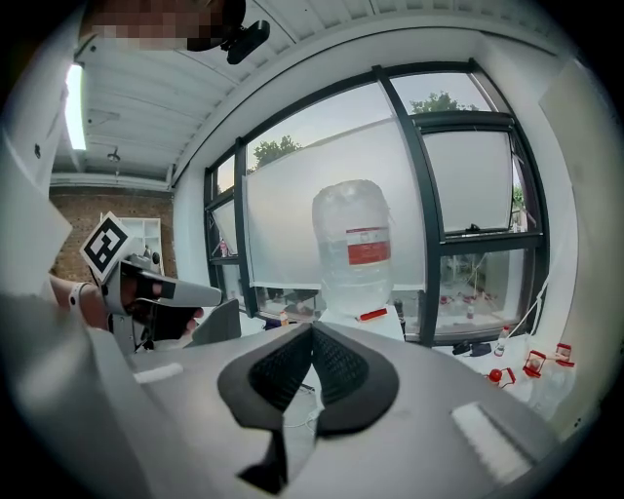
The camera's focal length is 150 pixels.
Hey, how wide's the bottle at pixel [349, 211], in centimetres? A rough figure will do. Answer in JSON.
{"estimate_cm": 22}

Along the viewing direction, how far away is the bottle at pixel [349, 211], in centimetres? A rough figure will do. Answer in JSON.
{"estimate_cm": 39}

